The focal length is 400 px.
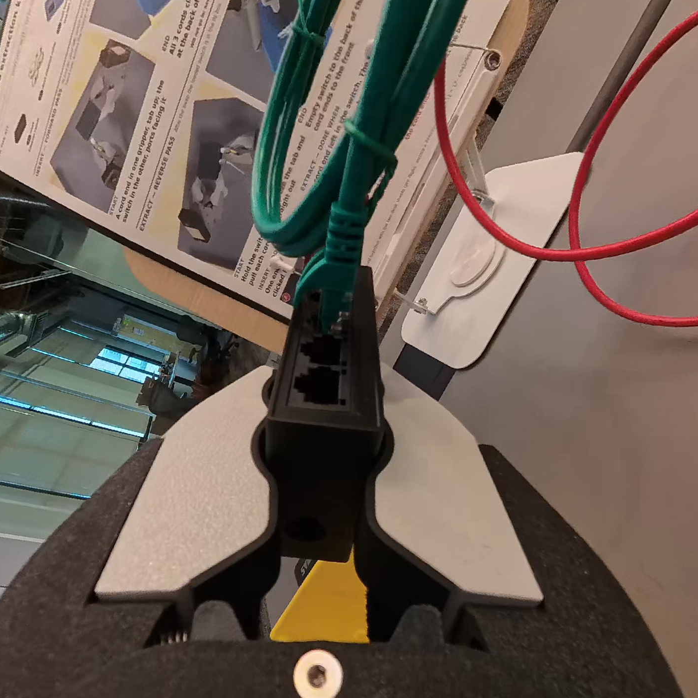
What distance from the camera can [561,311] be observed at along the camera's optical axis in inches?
14.02

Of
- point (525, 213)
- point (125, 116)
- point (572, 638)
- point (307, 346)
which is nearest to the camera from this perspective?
point (572, 638)

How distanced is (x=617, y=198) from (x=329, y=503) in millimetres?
380

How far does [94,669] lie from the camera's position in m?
0.05

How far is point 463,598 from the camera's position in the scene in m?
0.06

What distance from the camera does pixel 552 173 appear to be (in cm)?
43.1

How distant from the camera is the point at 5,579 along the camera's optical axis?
7.818 ft

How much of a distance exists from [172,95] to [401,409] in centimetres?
35.7

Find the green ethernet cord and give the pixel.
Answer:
(342, 233)

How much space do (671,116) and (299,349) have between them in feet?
1.31

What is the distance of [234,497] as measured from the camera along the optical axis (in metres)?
0.07

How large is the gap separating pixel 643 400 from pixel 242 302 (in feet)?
1.01

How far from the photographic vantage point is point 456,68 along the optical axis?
336 millimetres

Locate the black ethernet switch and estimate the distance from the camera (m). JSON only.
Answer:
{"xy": [324, 384], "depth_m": 0.094}

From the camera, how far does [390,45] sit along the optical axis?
0.08m

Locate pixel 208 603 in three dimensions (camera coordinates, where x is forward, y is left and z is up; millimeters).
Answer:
(55, 21, -39)

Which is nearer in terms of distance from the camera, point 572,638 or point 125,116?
point 572,638

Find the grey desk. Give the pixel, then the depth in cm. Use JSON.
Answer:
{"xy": [672, 487], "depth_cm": 23.8}

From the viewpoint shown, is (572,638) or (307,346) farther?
(307,346)

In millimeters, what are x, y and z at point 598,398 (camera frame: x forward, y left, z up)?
(297, -177, -39)
